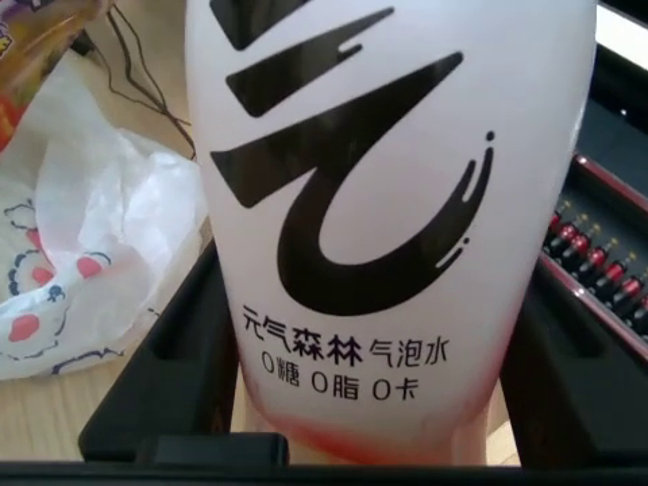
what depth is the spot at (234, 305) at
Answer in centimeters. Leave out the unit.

8.2

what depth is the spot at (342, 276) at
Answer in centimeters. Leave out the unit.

6.6

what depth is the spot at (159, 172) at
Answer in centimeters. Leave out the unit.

30.9

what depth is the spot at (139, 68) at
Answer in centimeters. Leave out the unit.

71.4

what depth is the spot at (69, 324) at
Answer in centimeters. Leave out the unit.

18.8

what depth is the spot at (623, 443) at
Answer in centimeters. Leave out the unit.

6.1

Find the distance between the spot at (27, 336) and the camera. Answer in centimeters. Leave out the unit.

16.8

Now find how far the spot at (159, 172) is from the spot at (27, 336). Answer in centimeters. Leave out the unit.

16.5

